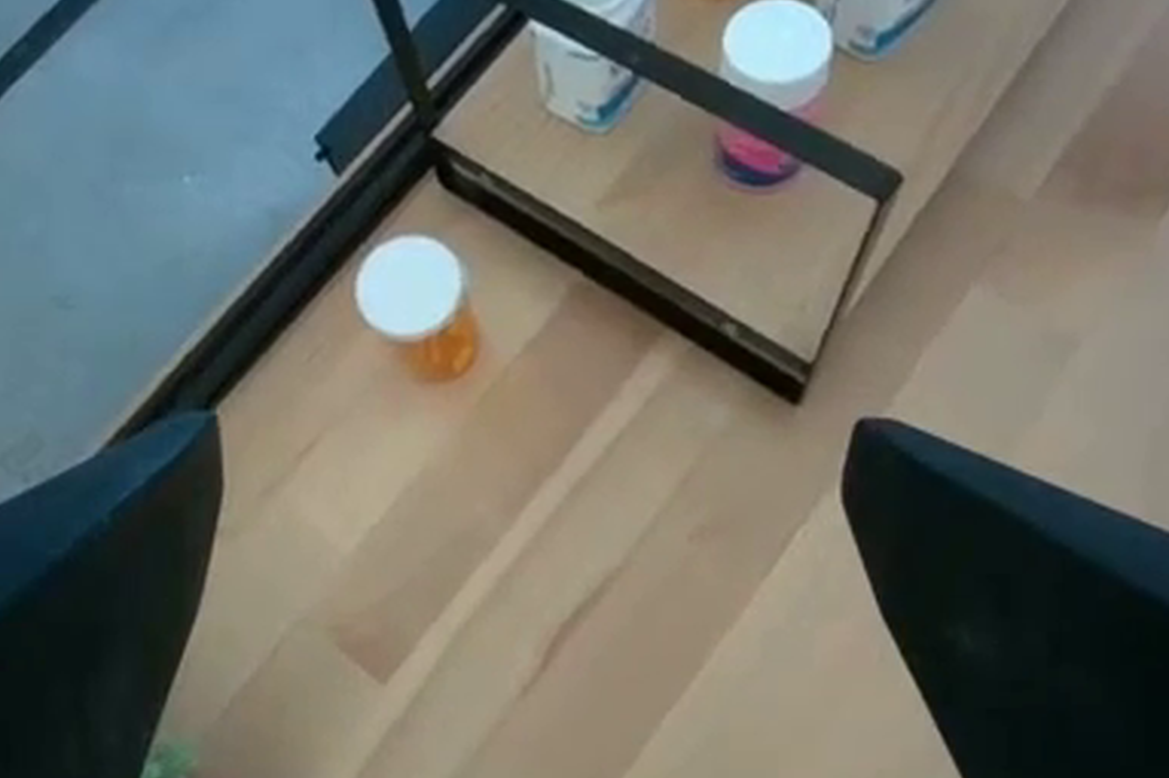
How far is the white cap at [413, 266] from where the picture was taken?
About 40.9cm from the camera.
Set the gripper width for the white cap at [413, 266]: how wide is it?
That'd be about 4.3cm.
